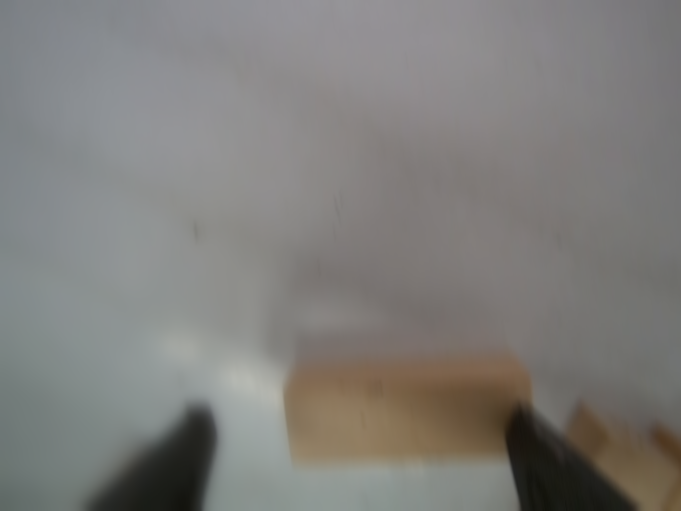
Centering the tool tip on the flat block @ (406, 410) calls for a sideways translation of 1.6 cm to the right.
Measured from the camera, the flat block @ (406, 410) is 10.2 cm away.
